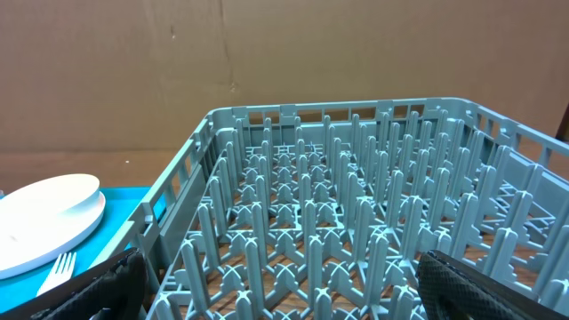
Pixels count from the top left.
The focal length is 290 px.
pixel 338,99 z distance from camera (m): 0.584
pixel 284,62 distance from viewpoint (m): 0.559
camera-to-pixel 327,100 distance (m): 0.587
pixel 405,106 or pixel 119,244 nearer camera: pixel 119,244
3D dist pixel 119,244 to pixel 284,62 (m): 0.438
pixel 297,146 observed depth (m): 0.559
